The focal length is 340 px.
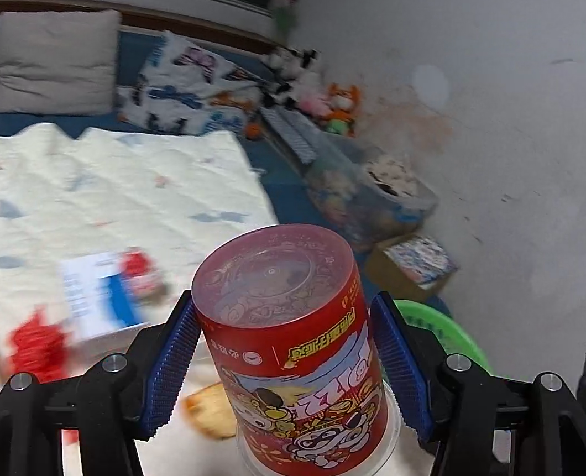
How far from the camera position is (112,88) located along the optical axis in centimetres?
125.8

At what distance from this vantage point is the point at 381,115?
1.352 metres

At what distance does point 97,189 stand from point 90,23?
119.9 cm

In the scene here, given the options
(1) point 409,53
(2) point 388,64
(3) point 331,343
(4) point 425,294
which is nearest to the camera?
(3) point 331,343

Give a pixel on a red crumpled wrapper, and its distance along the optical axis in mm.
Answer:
(36, 341), 185 mm

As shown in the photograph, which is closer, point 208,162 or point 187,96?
point 208,162

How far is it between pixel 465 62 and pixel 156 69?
1.291 m

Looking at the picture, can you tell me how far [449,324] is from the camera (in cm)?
54.5

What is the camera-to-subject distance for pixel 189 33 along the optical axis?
5.294 ft

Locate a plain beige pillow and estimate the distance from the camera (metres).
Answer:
(56, 62), 1.023 metres

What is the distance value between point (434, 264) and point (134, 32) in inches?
63.86

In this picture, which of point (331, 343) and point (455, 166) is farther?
point (455, 166)

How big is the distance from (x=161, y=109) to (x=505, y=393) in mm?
1539

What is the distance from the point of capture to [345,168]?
1.113 meters

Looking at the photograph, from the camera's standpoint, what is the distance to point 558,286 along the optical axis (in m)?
0.778

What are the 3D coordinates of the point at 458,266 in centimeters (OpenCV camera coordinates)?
(57.1, 10.7, 107.7)

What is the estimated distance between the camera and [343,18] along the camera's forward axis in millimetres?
1497

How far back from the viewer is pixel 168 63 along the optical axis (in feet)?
4.314

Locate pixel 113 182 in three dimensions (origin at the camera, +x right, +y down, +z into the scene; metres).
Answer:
(-0.261, -0.078, 0.441)

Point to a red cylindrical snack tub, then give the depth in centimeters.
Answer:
[302, 350], 9.4 centimeters
